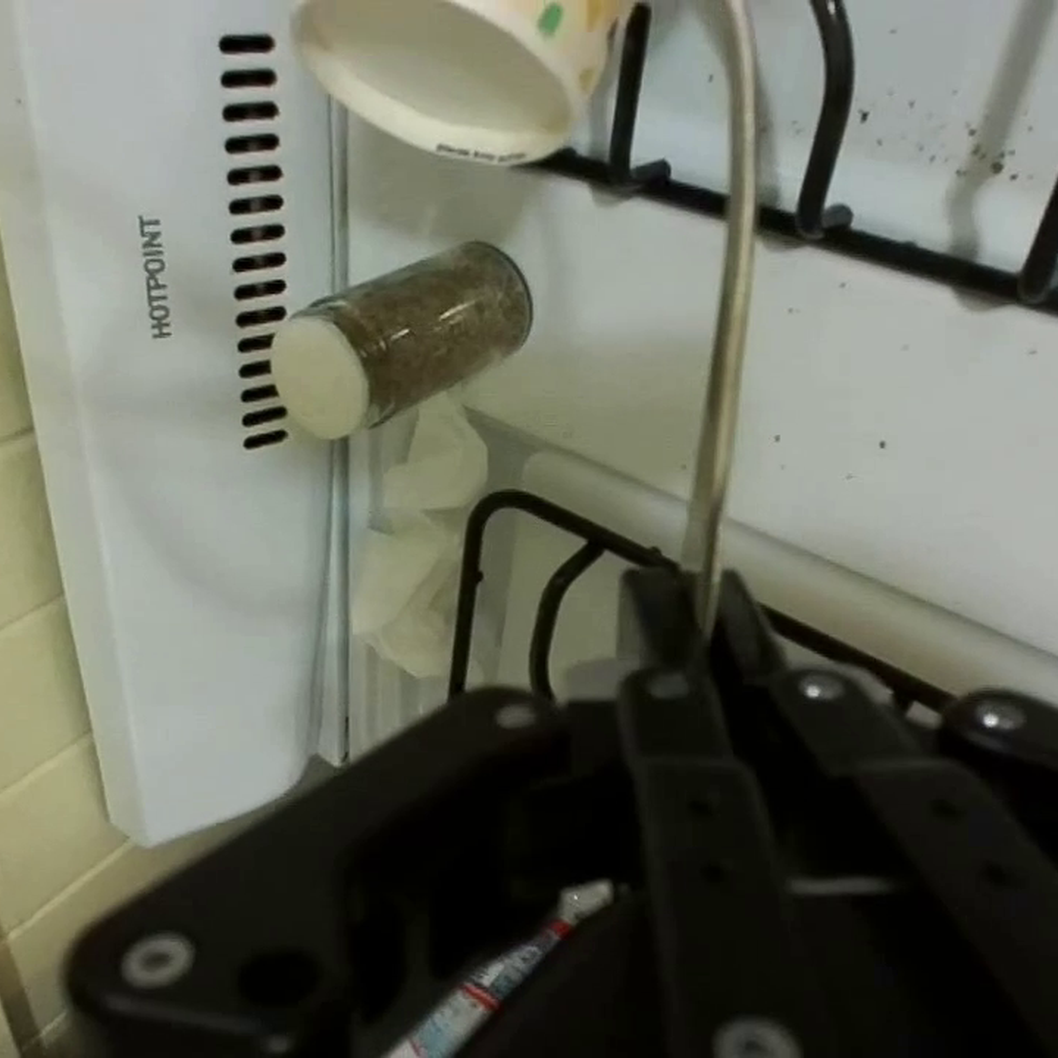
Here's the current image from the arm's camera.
Question: Can you estimate how wide the spice jar actually is?
Answer: 4.1 centimeters

Question: How far is the spice jar from where the picture was taken?
Answer: 33.1 centimeters

Question: Does the grate or the Hotpoint backguard sit farther from the camera?
Answer: the Hotpoint backguard

